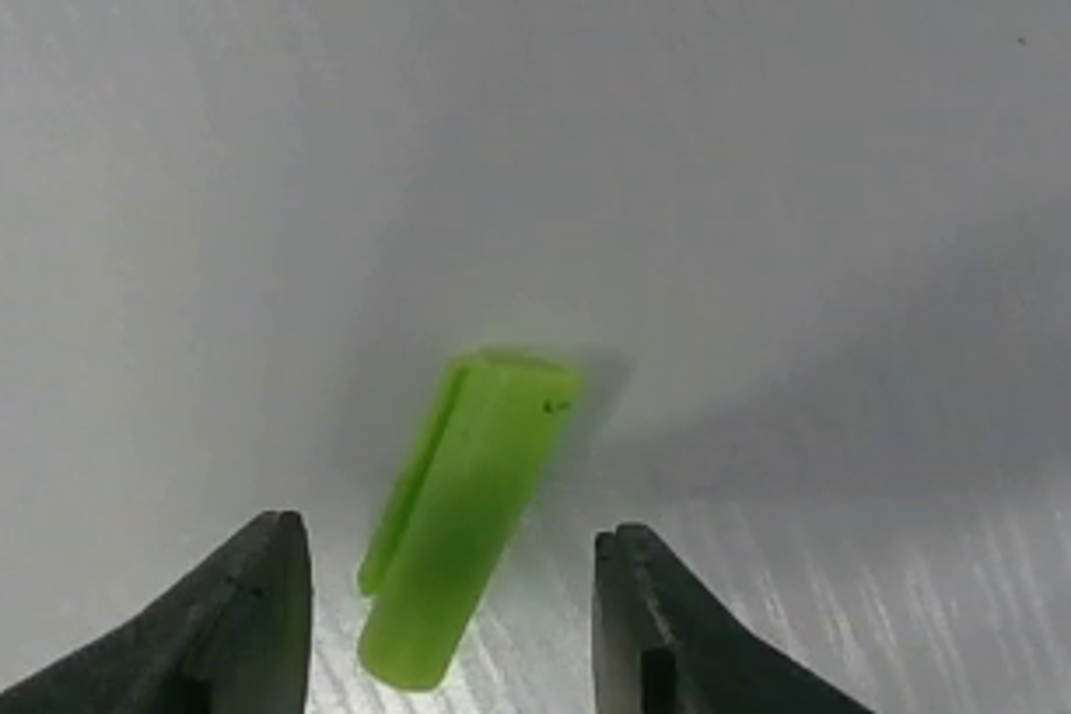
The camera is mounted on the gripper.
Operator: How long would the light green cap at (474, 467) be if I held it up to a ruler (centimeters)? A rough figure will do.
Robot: I'd say 4 cm.
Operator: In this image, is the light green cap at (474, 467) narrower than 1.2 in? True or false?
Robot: True
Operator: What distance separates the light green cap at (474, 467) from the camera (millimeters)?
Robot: Somewhere near 152 mm.
